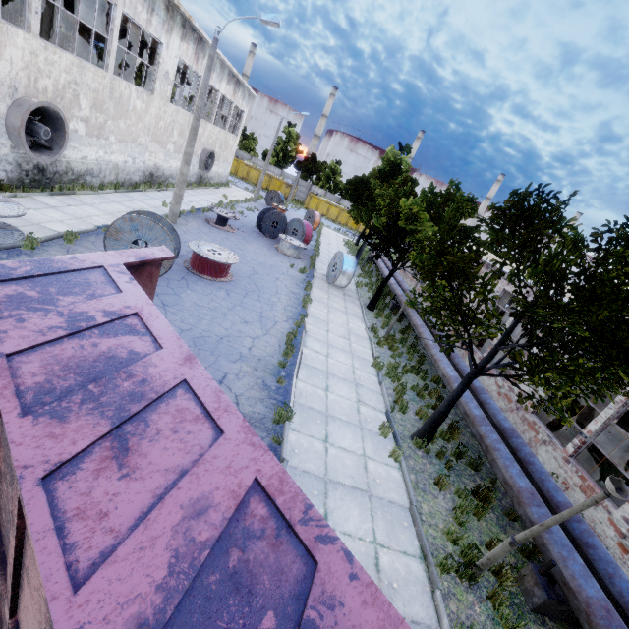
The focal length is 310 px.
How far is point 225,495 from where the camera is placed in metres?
2.12

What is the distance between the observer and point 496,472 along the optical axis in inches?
303

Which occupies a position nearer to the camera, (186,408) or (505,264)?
(186,408)

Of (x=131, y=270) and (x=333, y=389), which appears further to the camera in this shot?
(x=333, y=389)

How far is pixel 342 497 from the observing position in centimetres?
632

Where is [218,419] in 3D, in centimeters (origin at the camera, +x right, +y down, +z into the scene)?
(-81, 89, 267)

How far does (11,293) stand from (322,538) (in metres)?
3.52

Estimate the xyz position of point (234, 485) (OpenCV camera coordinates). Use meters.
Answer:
(-0.56, 1.20, 2.22)

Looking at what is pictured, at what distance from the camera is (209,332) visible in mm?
9445

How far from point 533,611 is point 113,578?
25.7ft

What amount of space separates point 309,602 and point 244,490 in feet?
2.44

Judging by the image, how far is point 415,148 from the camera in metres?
79.9

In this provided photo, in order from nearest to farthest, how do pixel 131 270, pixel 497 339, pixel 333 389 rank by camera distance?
1. pixel 131 270
2. pixel 333 389
3. pixel 497 339

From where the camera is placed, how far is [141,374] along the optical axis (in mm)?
2736

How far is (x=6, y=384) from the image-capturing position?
2168 millimetres

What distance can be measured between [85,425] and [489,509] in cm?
859

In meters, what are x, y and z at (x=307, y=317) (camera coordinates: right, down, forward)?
(-0.30, 0.14, 12.97)

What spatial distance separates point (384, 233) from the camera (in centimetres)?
1498

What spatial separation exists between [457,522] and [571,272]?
571 centimetres

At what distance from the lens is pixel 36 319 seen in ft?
9.16

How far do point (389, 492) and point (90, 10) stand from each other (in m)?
46.4

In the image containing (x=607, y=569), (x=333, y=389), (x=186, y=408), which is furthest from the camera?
(x=333, y=389)

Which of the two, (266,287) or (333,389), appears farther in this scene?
(266,287)
